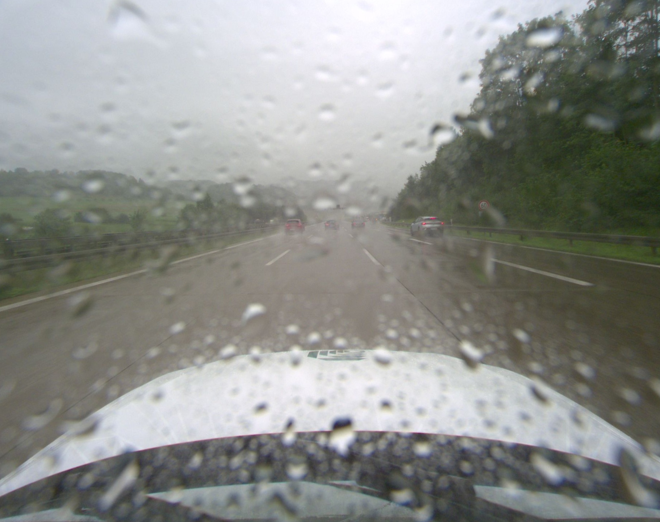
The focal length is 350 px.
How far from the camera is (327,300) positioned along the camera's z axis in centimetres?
685

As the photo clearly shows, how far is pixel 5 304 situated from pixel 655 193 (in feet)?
78.1

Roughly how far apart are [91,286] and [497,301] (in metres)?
9.23

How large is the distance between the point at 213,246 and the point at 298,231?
1579cm

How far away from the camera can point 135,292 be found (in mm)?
7867

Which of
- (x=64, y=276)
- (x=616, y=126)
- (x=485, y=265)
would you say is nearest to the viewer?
(x=64, y=276)

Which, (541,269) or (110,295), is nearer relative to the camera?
(110,295)

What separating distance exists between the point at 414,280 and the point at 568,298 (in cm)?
319

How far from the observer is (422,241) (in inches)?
892

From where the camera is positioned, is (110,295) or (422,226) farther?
(422,226)

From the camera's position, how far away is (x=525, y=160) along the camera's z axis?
33.4 m

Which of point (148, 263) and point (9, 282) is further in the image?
point (148, 263)

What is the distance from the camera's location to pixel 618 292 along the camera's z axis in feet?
23.2

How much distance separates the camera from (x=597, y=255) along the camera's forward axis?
13.1m

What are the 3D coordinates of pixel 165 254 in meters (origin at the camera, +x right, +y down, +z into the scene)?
(-6.87, -0.30, 14.89)

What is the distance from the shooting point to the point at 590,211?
2023cm

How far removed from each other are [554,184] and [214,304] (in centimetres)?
2848

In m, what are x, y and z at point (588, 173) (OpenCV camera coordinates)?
(17.81, -5.97, 23.73)

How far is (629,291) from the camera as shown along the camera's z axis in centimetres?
702

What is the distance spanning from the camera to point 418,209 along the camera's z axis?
67.9 m

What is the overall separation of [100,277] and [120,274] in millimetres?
1063

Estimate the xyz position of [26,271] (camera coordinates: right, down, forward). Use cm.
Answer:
(-731, 22, 864)

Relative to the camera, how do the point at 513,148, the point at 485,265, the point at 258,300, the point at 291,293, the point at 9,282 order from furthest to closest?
the point at 513,148 → the point at 485,265 → the point at 9,282 → the point at 291,293 → the point at 258,300
